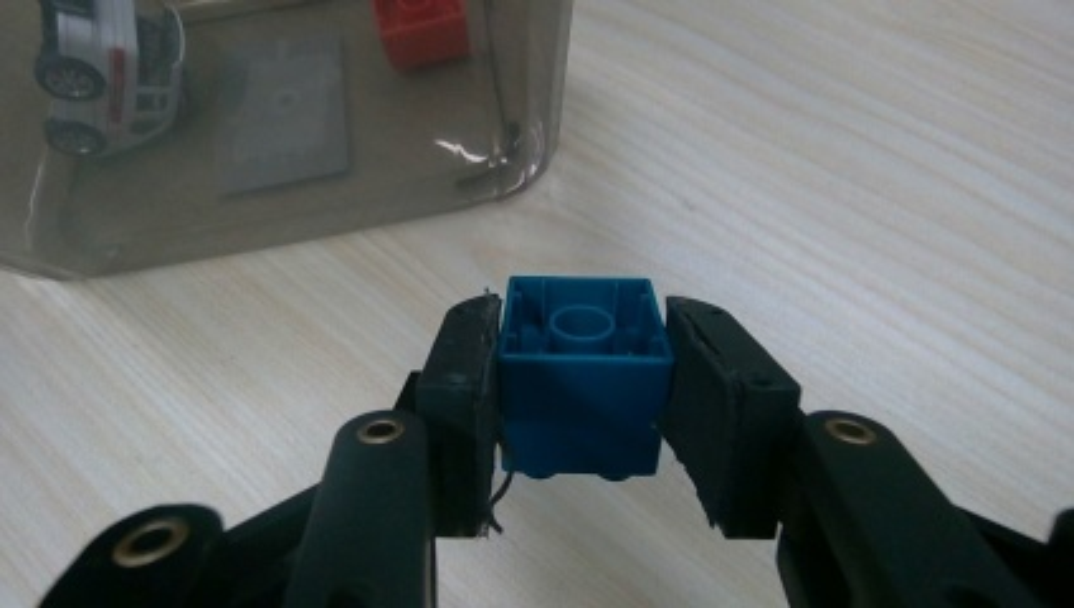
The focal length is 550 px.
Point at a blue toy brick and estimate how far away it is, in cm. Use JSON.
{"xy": [583, 373], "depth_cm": 9.0}
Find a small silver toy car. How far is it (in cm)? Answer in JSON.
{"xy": [107, 69], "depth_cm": 17.4}
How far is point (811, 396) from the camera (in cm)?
16.7
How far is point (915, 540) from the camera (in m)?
0.051
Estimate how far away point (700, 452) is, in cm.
8.1
